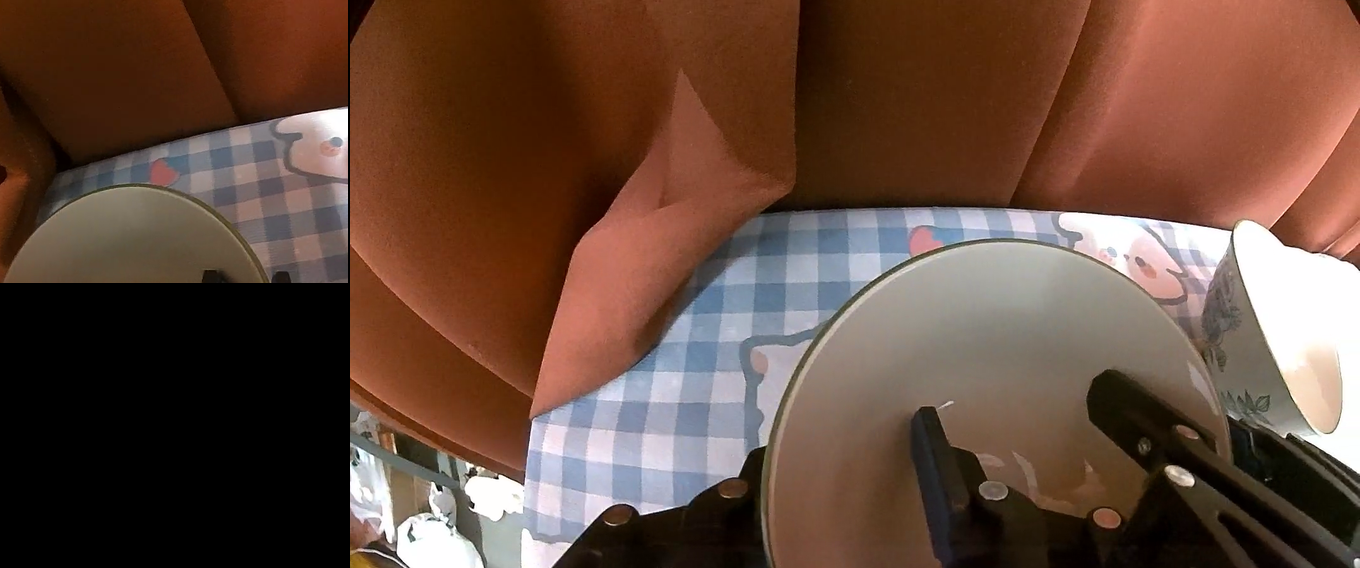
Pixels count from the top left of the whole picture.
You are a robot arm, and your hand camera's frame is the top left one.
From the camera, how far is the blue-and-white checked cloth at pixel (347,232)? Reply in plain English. The distance from the camera to the blue-and-white checked cloth at pixel (347,232) is 0.136 m.
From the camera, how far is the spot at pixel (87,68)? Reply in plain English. The distance from the camera to the spot at pixel (87,68) is 0.153 m.
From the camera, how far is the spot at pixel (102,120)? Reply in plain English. The distance from the camera to the spot at pixel (102,120) is 0.187 m.
